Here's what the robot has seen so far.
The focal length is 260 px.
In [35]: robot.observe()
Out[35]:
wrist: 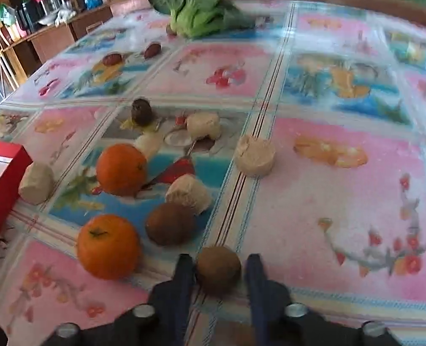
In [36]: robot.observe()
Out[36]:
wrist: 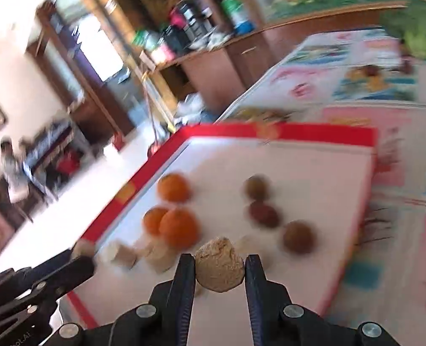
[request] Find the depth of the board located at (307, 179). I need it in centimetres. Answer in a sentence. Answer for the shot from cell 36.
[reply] By my estimate, the board located at (307, 179) is 22.5 centimetres from the camera.
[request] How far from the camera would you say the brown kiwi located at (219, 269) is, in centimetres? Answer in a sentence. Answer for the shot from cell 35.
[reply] The distance from the camera to the brown kiwi located at (219, 269) comes out to 11.1 centimetres.
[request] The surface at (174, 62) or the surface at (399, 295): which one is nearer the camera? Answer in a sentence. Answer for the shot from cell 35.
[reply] Looking at the surface at (174, 62) and the surface at (399, 295), what sits nearer the lens is the surface at (399, 295).
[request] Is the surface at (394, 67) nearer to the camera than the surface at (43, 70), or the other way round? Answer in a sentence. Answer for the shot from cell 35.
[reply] Measured from the camera, the closer of the surface at (43, 70) and the surface at (394, 67) is the surface at (394, 67).
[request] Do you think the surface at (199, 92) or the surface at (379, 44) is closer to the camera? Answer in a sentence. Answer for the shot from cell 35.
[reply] The nearer to the camera, of the surface at (199, 92) and the surface at (379, 44), is the surface at (199, 92).
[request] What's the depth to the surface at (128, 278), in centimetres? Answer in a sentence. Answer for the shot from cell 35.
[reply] The distance from the camera to the surface at (128, 278) is 13.0 centimetres.
